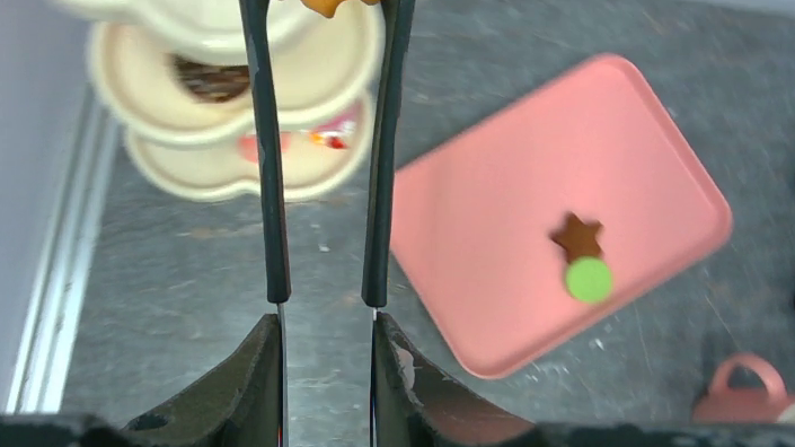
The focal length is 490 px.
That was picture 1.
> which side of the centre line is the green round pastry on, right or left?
right
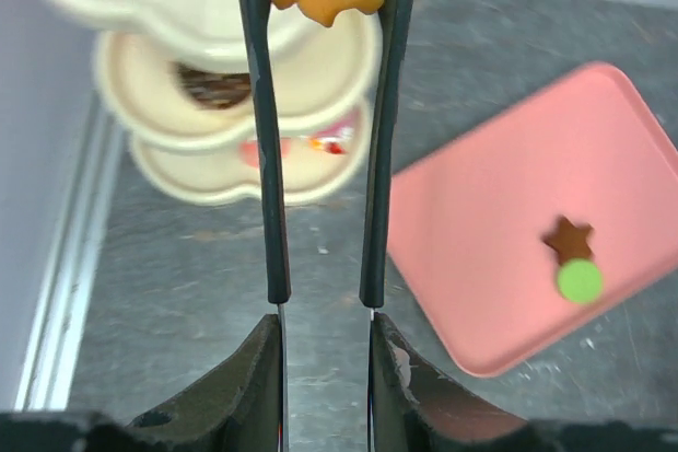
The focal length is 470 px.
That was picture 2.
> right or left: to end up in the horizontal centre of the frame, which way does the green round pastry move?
left
